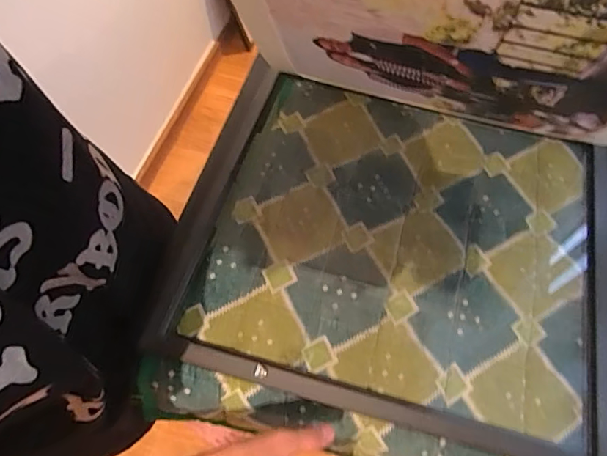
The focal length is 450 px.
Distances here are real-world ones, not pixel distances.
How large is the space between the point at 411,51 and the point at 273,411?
1.344 feet

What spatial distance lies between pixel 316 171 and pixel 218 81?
49.38 inches

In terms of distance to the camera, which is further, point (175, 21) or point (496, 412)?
point (175, 21)

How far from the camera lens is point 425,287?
542 mm

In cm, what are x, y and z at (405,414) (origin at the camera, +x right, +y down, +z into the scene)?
(10.7, 19.4, 47.3)

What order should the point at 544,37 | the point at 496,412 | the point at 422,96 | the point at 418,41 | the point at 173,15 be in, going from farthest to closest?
1. the point at 173,15
2. the point at 422,96
3. the point at 496,412
4. the point at 418,41
5. the point at 544,37

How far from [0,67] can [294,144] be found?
39.9cm

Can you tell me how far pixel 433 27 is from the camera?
384 millimetres

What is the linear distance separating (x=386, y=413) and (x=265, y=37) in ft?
1.467

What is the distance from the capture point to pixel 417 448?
0.484 metres

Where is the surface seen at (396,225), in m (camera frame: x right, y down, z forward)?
(0.122, -0.004, 0.582)

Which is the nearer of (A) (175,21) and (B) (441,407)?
(B) (441,407)

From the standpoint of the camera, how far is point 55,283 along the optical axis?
1.391ft

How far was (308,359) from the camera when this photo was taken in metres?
0.512

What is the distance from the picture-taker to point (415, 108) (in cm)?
64.9

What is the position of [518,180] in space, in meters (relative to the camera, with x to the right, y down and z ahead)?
(0.302, -0.066, 0.605)

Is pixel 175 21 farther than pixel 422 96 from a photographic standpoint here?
Yes

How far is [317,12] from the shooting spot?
428 millimetres

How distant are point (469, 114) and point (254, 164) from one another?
310 mm

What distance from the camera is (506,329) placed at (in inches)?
20.41

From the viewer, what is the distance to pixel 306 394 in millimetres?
485

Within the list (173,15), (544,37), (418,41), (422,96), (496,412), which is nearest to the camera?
(544,37)

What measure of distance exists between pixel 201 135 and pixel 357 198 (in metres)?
1.141
